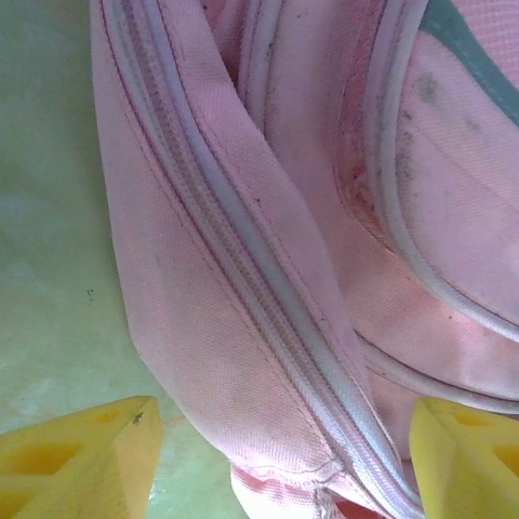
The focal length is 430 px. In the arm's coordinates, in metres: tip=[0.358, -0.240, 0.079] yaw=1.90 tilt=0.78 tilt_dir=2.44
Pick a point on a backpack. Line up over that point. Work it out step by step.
Backpack: at (370, 270)
Where the gripper would land: (253, 374)
Offset right in the image ≈ 0.046 m
Offset up in the image ≈ 0.021 m
Image right, in the arm's axes = (cos(yaw), sin(yaw)) = (cos(1.90), sin(1.90)) = (-0.323, 0.946)
Image up, in the arm's axes = (-sin(yaw), cos(yaw)) = (-0.946, -0.323)
Move = offset right × image right + offset up × image up = 0.046 × (-0.323, 0.946) + 0.021 × (-0.946, -0.323) = (-0.035, 0.037) m
Goal = tip + move = (0.358, -0.240) + (-0.035, 0.037) = (0.323, -0.203) m
Distance to move = √((-0.035)² + 0.037²) = 0.051 m
Lined up to begin with (within 0.02 m)? 0.051 ≥ 0.02, so no
